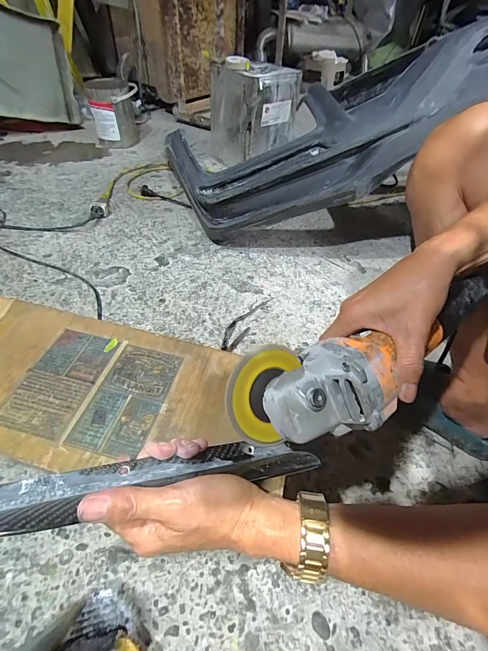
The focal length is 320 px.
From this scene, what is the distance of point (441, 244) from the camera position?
0.267m

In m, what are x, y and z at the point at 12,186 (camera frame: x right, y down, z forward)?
(-0.774, -0.465, 1.057)

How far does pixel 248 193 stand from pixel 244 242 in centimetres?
17.6

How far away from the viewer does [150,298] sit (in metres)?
0.716

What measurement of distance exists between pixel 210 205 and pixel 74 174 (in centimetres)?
69.9

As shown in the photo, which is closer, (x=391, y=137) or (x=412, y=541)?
(x=412, y=541)

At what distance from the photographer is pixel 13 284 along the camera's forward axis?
2.362 ft

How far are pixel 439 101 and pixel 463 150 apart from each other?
0.323 meters

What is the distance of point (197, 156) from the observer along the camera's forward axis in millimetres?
1287

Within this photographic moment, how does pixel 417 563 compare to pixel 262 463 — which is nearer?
pixel 417 563

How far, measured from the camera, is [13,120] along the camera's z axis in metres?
1.313

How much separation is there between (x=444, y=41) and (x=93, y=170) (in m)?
1.107

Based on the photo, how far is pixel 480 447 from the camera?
1.640 feet

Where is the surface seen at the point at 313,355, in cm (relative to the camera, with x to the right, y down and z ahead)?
(5.7, 2.5, 26.0)

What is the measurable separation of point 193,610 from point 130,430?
24.3 centimetres

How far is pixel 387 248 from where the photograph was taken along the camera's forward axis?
2.982 ft

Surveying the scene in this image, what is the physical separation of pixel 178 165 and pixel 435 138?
637 millimetres

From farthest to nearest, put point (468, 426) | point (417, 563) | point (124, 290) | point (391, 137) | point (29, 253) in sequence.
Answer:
point (29, 253), point (124, 290), point (391, 137), point (468, 426), point (417, 563)

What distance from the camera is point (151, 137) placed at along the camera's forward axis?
1465mm

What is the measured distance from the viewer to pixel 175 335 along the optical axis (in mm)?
649

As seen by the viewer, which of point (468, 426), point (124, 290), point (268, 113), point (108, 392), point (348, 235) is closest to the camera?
point (108, 392)

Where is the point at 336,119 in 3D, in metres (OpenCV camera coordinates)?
(0.179, -0.399, 0.613)

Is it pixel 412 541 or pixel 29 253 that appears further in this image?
pixel 29 253
